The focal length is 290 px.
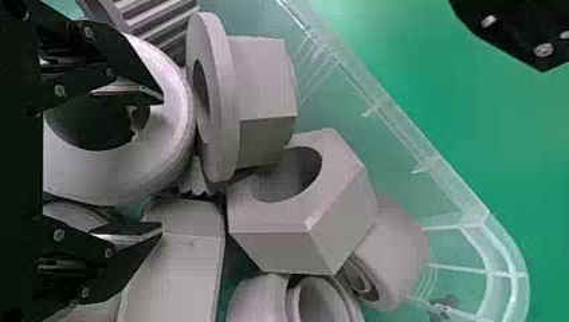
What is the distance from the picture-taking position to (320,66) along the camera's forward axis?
0.183m

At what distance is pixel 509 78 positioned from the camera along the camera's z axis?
1.461ft

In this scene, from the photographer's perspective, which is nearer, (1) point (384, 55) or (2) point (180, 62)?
(2) point (180, 62)

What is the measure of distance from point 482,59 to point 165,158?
1.586 ft

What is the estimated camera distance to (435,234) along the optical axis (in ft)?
0.670

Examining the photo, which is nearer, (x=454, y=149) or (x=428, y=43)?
(x=454, y=149)

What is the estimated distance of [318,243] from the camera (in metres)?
0.150

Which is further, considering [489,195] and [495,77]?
[495,77]

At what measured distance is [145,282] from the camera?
15.5cm

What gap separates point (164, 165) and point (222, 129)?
50 mm

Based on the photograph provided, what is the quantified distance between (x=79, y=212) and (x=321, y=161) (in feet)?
0.497

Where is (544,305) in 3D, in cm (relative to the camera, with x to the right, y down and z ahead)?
(32.5, 17.8, 36.2)

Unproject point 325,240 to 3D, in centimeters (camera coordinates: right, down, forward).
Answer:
(2.1, 4.1, 15.3)

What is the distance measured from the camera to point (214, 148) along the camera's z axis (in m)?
0.161

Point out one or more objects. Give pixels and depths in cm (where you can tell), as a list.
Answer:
- hex nut (336, 232): 15.8 cm
- ring (176, 144)

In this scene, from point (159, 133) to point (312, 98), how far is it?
0.103m

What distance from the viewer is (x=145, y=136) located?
16.8cm

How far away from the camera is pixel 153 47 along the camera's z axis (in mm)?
177
